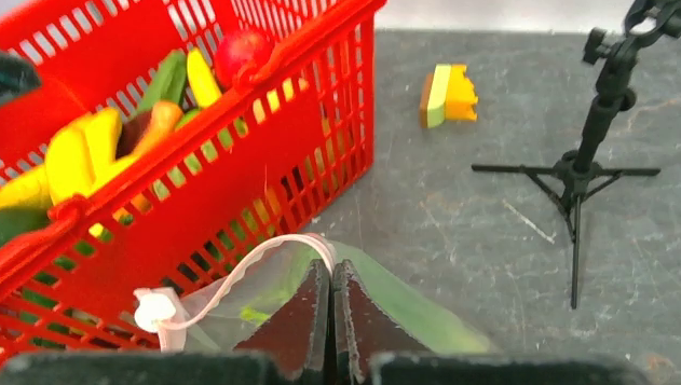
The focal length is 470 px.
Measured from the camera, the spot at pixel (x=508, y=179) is 522 millimetres away.
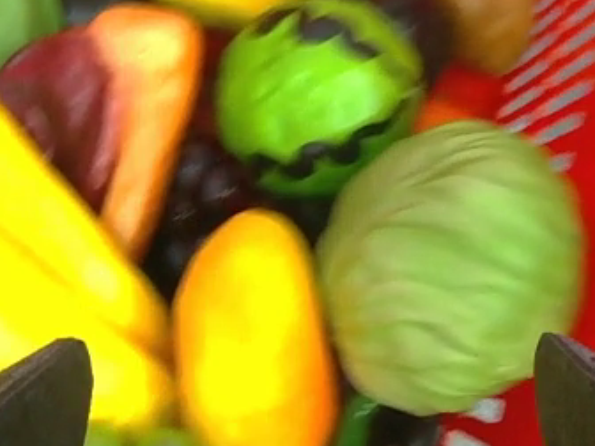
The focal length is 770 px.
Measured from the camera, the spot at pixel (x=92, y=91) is 290 millimetres away.
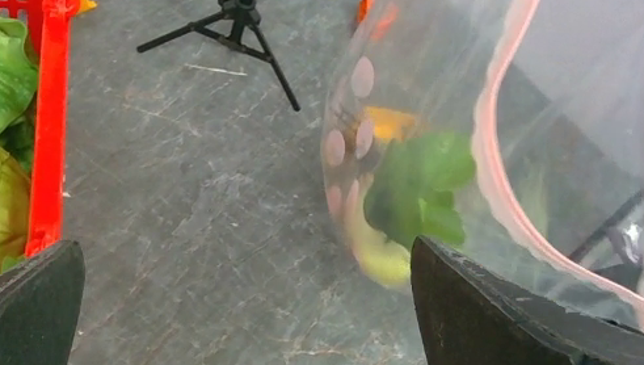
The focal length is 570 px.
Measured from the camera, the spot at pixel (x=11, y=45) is 373 millimetres away.
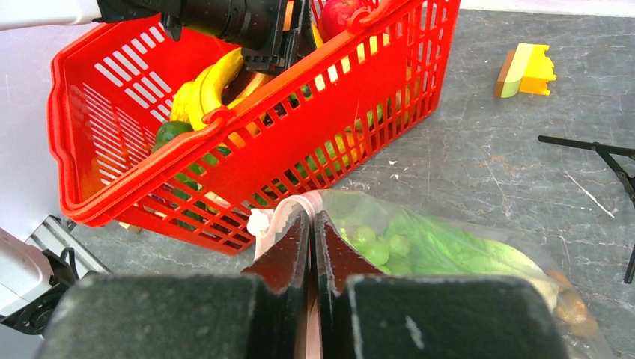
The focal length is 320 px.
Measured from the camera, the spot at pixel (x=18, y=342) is 515 millimetres away.
